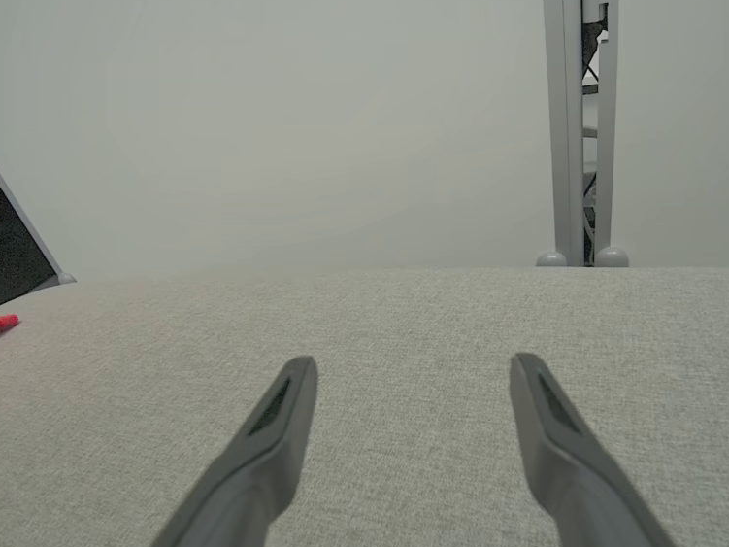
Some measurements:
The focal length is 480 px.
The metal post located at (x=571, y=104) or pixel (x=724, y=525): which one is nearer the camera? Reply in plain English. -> Out of the metal post located at (x=571, y=104) and pixel (x=724, y=525), closest to the camera is pixel (x=724, y=525).
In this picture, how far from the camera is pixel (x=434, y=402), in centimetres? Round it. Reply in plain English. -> Seen from the camera, pixel (x=434, y=402) lies at a depth of 21 cm.
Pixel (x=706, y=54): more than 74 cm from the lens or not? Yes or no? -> no
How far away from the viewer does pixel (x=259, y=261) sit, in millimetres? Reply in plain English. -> In this image, the depth of pixel (x=259, y=261) is roughly 798 mm.
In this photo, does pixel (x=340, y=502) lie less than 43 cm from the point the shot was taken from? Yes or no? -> yes
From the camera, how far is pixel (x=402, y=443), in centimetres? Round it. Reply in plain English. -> The camera is separated from pixel (x=402, y=443) by 19 cm.
